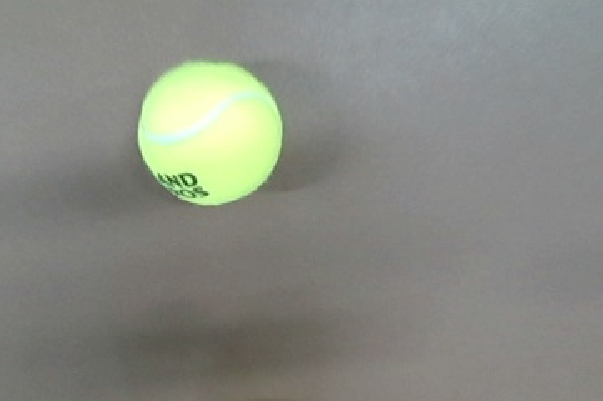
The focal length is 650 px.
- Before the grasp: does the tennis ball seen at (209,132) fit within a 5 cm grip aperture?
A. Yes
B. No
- B
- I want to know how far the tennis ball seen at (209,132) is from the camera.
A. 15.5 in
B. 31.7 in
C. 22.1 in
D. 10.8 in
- D
